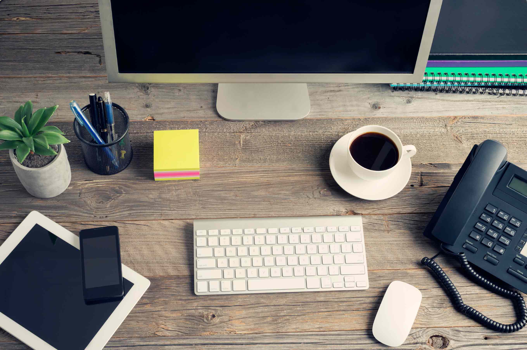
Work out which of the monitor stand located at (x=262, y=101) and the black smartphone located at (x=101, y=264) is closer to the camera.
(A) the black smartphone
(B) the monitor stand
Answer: (A) the black smartphone
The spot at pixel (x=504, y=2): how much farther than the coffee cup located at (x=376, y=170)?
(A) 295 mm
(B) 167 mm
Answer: (B) 167 mm
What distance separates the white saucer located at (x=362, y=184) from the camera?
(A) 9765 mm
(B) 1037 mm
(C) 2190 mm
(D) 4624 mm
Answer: (B) 1037 mm
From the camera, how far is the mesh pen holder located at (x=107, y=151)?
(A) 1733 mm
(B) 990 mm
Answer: (B) 990 mm
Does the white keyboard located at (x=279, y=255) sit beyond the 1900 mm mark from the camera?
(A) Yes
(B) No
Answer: (B) No
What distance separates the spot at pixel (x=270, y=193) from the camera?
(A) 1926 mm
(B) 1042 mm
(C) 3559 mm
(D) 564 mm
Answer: (B) 1042 mm
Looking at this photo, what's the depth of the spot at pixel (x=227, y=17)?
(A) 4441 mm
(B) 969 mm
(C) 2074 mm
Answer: (B) 969 mm
